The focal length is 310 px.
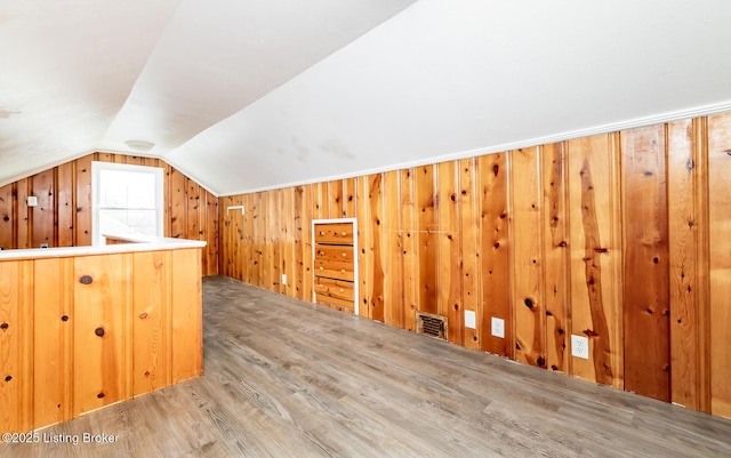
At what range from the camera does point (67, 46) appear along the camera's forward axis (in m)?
1.45

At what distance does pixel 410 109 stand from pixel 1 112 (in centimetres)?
265

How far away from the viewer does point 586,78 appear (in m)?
1.65

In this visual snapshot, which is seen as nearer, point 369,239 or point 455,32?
point 455,32

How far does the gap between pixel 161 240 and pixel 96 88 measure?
3.72 ft

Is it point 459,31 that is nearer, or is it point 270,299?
point 459,31

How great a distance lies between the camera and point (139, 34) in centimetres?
160

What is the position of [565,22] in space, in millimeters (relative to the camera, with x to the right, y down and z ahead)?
(935, -964, 1440)

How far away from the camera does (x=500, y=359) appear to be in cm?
234

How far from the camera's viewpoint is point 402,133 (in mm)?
2580

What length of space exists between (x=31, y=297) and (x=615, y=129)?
11.0ft

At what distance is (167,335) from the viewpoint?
202 cm

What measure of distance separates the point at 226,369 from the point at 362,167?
7.30ft

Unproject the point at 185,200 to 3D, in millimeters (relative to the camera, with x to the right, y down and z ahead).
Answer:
(-3414, -542, 5863)

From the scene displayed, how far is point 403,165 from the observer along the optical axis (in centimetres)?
298

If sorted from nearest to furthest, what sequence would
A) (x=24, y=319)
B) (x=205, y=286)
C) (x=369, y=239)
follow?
1. (x=24, y=319)
2. (x=369, y=239)
3. (x=205, y=286)

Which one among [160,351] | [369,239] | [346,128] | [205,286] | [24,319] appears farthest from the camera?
[205,286]

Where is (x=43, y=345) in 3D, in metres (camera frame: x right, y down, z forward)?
(-1.65, 0.60, 1.59)

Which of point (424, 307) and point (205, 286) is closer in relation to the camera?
point (424, 307)

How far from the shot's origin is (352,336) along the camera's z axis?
2857mm

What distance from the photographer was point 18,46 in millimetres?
1326

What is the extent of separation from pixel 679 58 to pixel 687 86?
0.19 metres

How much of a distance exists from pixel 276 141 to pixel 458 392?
3.00 metres
